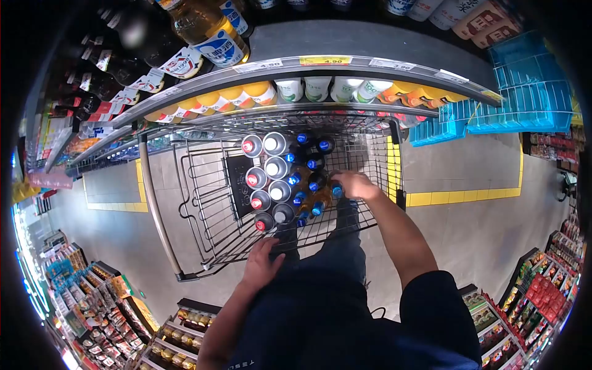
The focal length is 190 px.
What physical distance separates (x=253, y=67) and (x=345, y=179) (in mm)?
377

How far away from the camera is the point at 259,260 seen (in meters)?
0.44

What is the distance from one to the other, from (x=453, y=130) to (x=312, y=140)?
1.979 ft

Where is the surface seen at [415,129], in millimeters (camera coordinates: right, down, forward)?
(640, -365, 895)

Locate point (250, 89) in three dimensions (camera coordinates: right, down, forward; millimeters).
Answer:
(-156, -313, 491)

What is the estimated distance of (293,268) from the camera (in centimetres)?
53.2

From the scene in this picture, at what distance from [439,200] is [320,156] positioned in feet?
4.07

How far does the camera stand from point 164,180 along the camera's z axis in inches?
52.10

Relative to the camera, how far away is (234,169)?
64.6 cm

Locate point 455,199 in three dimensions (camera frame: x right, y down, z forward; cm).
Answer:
(132.3, 4.6, 124.7)

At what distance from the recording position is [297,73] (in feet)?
1.08

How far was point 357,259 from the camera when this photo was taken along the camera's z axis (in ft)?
1.74

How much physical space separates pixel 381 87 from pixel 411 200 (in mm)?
1072

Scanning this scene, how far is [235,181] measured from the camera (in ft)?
2.13

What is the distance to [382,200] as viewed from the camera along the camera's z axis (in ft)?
1.41

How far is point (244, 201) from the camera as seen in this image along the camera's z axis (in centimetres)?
68.8

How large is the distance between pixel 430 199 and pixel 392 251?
1.21 meters
